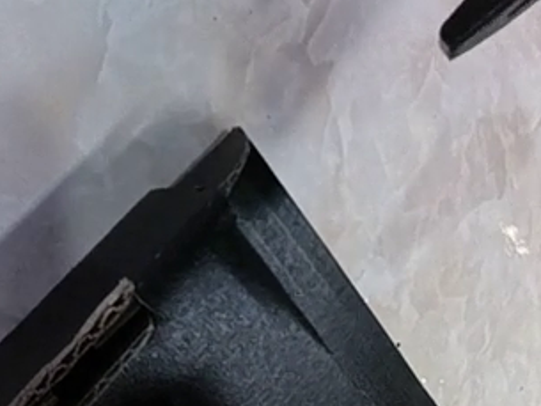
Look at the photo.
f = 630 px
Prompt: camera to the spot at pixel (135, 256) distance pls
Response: 103 mm

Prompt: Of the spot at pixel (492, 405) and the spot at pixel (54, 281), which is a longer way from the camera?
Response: the spot at pixel (492, 405)

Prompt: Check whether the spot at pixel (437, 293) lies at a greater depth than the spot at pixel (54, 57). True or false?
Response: true

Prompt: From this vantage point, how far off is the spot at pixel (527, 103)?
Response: 246 mm

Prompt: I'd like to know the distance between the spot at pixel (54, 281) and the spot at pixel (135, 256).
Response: 23 mm

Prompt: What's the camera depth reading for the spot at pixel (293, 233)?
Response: 124 mm

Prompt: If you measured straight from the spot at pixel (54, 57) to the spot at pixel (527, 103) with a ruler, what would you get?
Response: 199 mm

